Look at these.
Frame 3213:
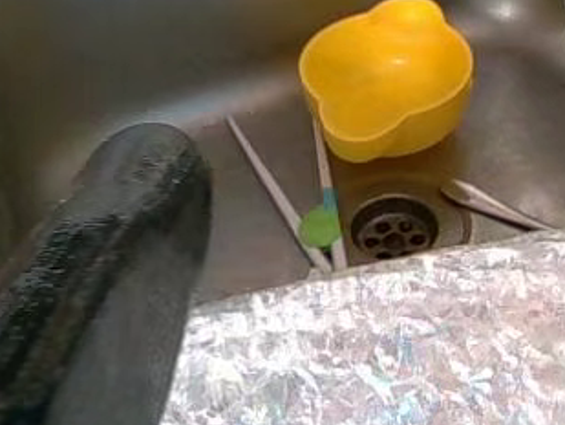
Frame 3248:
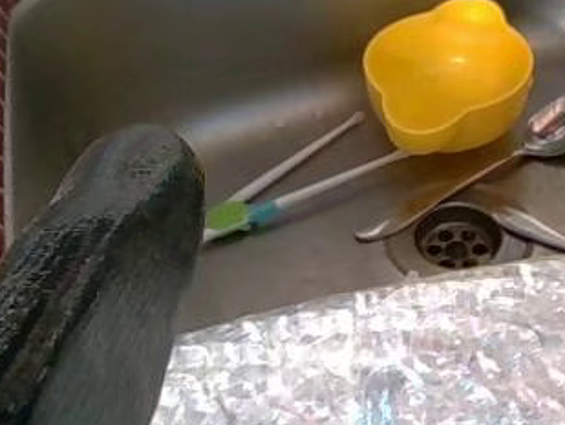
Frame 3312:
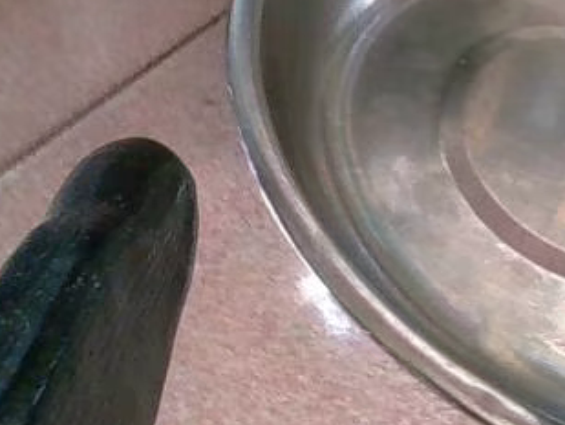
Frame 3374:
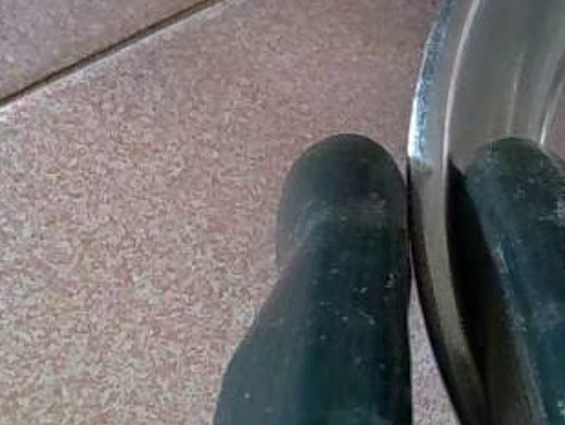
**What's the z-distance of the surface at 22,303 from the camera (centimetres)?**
11.4 centimetres.

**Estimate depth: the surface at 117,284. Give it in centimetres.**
11.6 centimetres.

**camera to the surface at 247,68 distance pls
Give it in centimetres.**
13.1 centimetres.

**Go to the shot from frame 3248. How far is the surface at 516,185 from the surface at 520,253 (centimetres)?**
5.3 centimetres.

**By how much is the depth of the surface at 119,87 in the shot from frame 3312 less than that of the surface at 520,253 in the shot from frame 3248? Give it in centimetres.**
24.3 centimetres.

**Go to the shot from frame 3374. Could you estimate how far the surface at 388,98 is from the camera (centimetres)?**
12.8 centimetres.

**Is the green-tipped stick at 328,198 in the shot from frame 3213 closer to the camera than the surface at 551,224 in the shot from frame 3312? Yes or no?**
No.

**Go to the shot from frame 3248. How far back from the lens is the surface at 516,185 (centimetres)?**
44.6 centimetres.

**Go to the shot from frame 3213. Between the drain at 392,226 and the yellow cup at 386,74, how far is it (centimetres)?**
10.1 centimetres.

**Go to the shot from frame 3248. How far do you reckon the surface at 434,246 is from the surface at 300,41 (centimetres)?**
16.2 centimetres.

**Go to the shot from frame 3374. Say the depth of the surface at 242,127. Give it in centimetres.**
12.7 centimetres.

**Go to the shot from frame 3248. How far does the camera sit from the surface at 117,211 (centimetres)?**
7.9 centimetres.

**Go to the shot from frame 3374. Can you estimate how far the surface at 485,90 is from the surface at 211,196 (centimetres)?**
4.8 centimetres.

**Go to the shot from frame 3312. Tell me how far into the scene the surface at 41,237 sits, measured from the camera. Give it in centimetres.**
7.8 centimetres.

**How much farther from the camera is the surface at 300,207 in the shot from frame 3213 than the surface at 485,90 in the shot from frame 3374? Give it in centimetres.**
32.8 centimetres.

